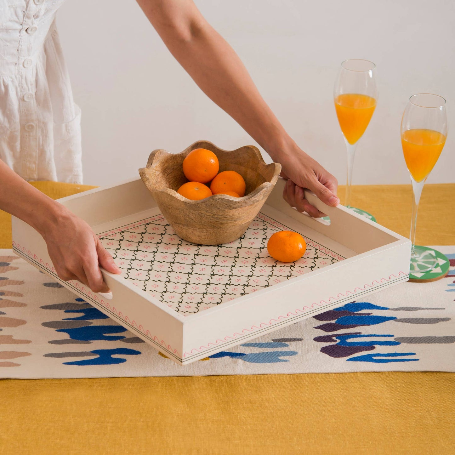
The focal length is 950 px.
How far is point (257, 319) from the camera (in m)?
1.170
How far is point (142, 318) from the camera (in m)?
1.165
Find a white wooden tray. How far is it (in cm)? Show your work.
Position in the image: (223, 274)
Endpoints: (13, 247), (408, 274)
Size in pixels = sqrt((408 - 13)**2 + (274 - 247)**2) = 396 px
Physical size ~ 53.5 cm
Distance = focal length * physical size / size in pixels = 950 * 53.5 / 396 = 128.3 cm
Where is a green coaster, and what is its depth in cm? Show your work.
Position in the image: (434, 270)
Endpoints: (409, 281), (445, 256)
Size in pixels = sqrt((445 - 409)**2 + (281 - 256)**2) = 44 px
Physical size ~ 6.6 cm
Distance = focal length * physical size / size in pixels = 950 * 6.6 / 44 = 142.5 cm
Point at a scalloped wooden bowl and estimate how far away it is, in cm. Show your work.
Position in the image: (214, 207)
Endpoints: (153, 194), (270, 191)
Size in pixels = sqrt((270 - 153)**2 + (194 - 191)**2) = 117 px
Physical size ~ 16.6 cm
Distance = focal length * physical size / size in pixels = 950 * 16.6 / 117 = 134.8 cm
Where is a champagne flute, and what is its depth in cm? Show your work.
Position in the image: (423, 159)
Endpoints: (418, 272), (424, 93)
Size in pixels = sqrt((424 - 418)**2 + (272 - 93)**2) = 179 px
Physical size ~ 25.6 cm
Distance = focal length * physical size / size in pixels = 950 * 25.6 / 179 = 135.9 cm
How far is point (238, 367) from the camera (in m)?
1.226
